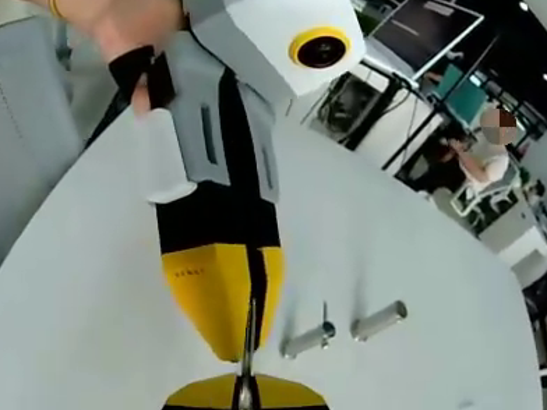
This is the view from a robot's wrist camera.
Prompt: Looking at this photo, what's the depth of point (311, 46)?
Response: 114 millimetres.

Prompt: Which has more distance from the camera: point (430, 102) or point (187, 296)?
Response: Point (430, 102).

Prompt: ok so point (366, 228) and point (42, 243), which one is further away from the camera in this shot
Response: Point (366, 228).

